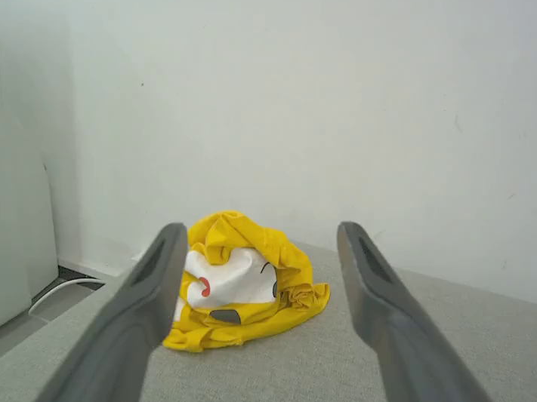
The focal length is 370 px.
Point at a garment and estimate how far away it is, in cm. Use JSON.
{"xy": [251, 293], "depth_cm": 36.0}
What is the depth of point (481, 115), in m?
0.61
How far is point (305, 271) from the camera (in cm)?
40.3
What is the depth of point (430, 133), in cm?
64.0
